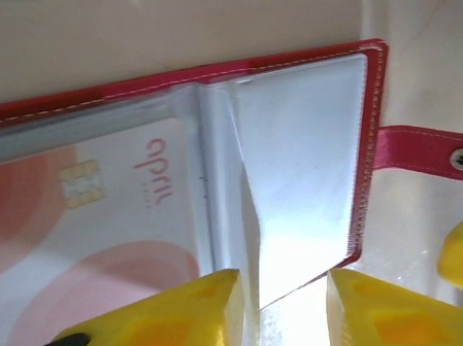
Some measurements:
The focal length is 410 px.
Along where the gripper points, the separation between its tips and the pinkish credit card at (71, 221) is 1.2 centimeters.
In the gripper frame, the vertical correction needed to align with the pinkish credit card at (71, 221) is 1.0 centimeters up.
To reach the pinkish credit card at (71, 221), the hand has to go left.
